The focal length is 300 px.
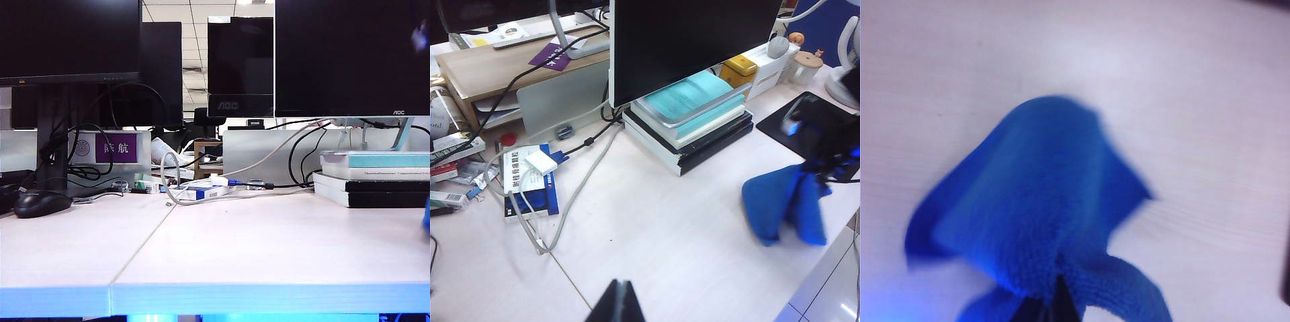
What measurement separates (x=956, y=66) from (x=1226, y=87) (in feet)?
0.75

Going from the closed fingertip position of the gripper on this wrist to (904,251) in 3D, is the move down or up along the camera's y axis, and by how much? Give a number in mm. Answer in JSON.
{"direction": "down", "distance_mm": 34}

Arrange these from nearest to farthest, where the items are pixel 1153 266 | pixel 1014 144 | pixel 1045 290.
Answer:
pixel 1045 290
pixel 1014 144
pixel 1153 266

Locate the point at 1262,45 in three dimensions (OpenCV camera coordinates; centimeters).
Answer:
(16.5, -10.3, 27.6)

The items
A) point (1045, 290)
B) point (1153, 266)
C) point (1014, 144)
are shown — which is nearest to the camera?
point (1045, 290)

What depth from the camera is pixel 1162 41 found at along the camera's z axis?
260mm

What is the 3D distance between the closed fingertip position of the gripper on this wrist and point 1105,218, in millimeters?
166

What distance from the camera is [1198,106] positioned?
269 millimetres

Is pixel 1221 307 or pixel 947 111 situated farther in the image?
pixel 1221 307

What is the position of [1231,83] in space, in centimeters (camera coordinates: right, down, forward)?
(13.5, -6.9, 27.3)

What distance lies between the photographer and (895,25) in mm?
227

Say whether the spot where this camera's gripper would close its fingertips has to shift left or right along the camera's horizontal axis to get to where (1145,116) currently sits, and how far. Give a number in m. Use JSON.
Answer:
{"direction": "right", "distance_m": 0.066}

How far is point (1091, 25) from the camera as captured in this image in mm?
250

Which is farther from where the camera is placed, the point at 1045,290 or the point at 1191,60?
the point at 1191,60

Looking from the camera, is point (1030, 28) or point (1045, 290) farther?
point (1030, 28)

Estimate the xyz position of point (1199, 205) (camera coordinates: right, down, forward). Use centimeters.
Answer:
(10.7, 4.0, 27.4)

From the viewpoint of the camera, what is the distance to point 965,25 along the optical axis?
0.23 m

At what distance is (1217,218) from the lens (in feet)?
0.91

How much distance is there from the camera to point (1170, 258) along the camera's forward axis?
27.3 cm

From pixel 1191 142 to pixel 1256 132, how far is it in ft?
0.21

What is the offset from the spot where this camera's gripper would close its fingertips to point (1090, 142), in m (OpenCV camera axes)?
(0.018, -0.051, 0.150)

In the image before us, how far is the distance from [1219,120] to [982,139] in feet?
0.67

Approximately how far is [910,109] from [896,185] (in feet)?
0.19

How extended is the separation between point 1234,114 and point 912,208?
0.28m

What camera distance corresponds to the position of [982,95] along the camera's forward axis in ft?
0.79

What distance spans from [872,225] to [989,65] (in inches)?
5.92

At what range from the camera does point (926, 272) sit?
239mm
